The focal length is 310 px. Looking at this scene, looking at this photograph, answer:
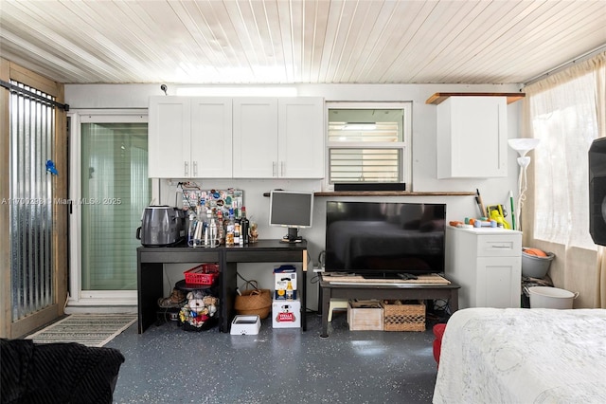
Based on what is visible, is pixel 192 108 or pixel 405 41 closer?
pixel 405 41

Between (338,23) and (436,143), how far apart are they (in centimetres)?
180

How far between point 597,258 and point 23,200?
4.92 m

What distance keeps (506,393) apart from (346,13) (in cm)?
216

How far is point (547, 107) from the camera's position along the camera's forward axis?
9.95ft

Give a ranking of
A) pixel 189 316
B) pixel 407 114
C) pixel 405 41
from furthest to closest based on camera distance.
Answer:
1. pixel 407 114
2. pixel 189 316
3. pixel 405 41

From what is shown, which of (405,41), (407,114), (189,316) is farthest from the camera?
(407,114)

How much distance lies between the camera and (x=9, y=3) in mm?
1933

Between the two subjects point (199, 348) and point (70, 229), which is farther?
point (70, 229)

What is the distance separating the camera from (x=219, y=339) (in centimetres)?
274

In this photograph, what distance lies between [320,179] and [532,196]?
86.5 inches

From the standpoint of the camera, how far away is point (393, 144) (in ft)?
11.2

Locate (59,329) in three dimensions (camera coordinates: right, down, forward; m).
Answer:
(-2.28, 1.19, 2.93)

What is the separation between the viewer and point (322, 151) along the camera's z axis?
3.08 m

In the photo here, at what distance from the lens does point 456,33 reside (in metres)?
2.30

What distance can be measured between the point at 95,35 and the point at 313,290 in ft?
9.70

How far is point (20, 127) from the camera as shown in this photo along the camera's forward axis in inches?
109

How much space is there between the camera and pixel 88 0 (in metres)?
1.90

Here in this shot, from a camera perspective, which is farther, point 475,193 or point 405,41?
point 475,193

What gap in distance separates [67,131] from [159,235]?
169 cm

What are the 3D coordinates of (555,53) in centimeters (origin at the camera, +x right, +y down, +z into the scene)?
(215, -126, 266)

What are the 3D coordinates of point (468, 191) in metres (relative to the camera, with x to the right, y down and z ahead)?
(1.80, -0.12, 3.41)

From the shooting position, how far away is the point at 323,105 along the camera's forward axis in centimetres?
311
